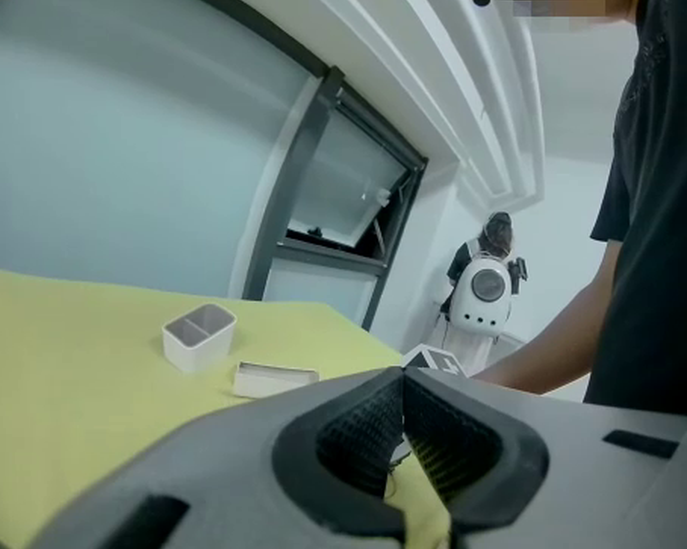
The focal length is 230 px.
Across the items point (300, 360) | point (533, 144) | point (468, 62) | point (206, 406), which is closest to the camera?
point (206, 406)

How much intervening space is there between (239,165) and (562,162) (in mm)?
2453

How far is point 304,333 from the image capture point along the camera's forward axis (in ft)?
2.257

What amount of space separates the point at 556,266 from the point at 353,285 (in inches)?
65.55

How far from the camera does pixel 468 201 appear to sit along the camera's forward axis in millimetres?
1530

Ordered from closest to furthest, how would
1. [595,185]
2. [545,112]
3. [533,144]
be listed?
[533,144], [595,185], [545,112]

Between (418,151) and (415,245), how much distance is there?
0.658 m

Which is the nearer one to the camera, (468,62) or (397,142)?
(468,62)

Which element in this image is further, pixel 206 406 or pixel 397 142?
pixel 397 142

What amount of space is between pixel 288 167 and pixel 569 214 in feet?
7.006

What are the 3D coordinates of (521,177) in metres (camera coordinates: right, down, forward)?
(1.366, -0.763, 1.347)

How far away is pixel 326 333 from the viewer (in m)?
0.732

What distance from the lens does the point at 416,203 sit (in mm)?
1485

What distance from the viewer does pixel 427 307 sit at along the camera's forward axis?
159.3cm

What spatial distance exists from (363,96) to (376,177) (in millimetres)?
564

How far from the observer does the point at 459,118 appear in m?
1.069

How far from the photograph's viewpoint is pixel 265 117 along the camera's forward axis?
878 mm

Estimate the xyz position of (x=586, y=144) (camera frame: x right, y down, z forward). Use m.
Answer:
(2.094, -1.160, 1.112)

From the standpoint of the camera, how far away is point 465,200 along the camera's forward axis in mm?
1492

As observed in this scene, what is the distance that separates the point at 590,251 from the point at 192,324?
2354 mm

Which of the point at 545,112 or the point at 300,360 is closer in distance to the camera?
the point at 300,360

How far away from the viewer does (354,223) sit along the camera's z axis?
1.586m

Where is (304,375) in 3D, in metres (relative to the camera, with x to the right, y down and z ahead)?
(-0.085, 0.211, 0.473)
